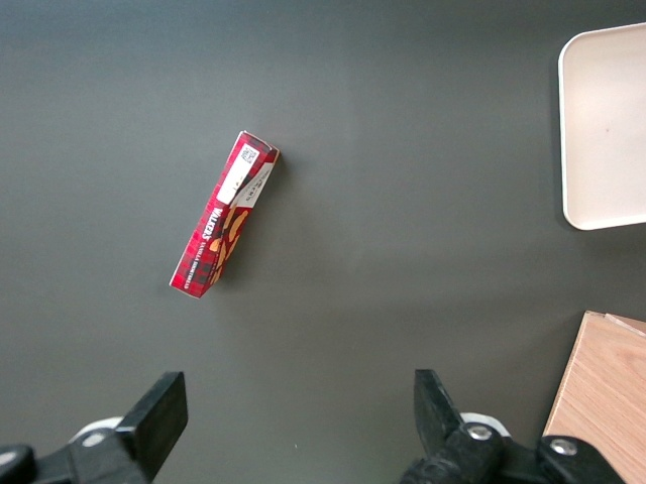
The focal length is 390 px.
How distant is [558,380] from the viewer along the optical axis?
1.975ft

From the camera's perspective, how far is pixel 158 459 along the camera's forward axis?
0.118 metres

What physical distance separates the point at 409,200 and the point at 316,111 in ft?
0.593

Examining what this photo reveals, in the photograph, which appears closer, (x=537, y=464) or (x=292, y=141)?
(x=537, y=464)

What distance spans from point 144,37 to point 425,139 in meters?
0.406

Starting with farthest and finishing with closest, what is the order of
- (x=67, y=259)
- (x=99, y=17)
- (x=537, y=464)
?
(x=67, y=259), (x=99, y=17), (x=537, y=464)

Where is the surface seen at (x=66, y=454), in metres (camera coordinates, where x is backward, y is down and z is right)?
(-0.094, 0.050, -0.063)

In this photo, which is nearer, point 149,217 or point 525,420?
point 149,217

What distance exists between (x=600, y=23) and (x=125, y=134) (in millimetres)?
665

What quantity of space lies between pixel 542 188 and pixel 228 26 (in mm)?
490

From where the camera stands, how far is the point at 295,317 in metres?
0.591

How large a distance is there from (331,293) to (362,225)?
11.3 centimetres

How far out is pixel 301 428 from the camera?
621 mm

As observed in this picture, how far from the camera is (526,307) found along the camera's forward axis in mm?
586

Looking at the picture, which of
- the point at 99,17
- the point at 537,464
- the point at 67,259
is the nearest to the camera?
the point at 537,464

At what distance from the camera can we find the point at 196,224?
0.565m

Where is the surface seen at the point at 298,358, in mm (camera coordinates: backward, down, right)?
(-602, 171, -42)

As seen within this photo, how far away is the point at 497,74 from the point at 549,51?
75 millimetres

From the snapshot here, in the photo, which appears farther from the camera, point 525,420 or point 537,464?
point 525,420

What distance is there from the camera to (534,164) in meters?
0.553

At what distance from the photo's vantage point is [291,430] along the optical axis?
62.1 centimetres

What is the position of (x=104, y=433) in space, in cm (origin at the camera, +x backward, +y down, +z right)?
(-9.9, 4.7, -5.6)

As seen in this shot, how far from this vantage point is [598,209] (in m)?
0.562
